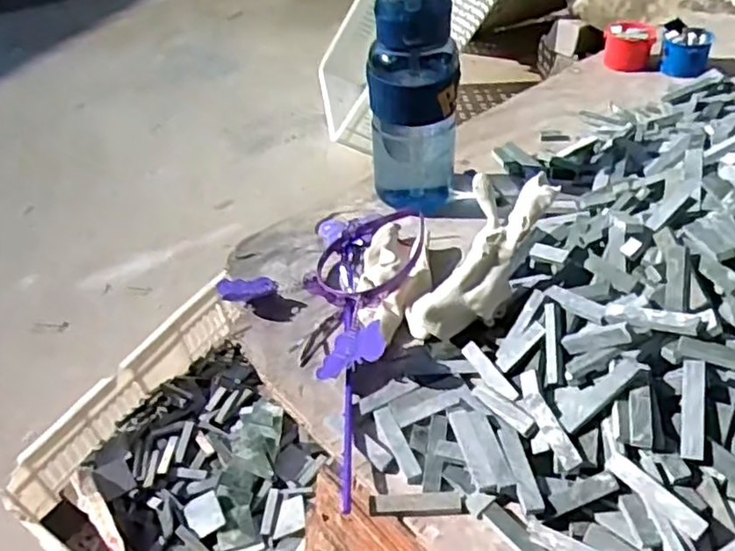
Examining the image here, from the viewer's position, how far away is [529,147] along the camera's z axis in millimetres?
745

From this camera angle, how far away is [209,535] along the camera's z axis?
32.14 inches

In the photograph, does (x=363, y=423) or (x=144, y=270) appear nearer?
(x=363, y=423)

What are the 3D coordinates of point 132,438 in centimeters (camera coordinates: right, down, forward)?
(-31.0, 21.5, 86.9)

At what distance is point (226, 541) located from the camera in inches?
32.28

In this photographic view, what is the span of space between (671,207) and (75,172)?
1033mm

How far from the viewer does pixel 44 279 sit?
40.03 inches

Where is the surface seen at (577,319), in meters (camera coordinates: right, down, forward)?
(0.159, 0.034, 0.498)

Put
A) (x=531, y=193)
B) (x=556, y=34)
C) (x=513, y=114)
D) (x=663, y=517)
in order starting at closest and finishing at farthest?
(x=663, y=517) → (x=531, y=193) → (x=513, y=114) → (x=556, y=34)

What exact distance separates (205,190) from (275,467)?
0.63 meters

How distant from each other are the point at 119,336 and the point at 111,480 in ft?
1.01

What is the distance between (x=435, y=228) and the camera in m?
0.68

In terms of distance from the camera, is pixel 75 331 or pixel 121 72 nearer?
pixel 75 331

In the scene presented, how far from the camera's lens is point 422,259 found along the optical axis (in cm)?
58.5

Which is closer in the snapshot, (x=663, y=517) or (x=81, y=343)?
(x=663, y=517)

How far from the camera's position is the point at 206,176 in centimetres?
130.8

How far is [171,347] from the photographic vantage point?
3.072 ft

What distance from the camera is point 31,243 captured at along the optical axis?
3.417 ft

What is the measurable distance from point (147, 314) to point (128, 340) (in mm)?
56

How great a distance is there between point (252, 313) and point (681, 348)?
33.5 cm

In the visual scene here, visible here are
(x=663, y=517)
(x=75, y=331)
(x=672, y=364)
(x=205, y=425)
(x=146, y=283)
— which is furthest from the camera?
(x=146, y=283)

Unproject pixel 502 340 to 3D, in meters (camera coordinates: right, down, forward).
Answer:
(0.108, 0.052, 0.527)

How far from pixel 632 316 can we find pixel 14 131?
1022 mm
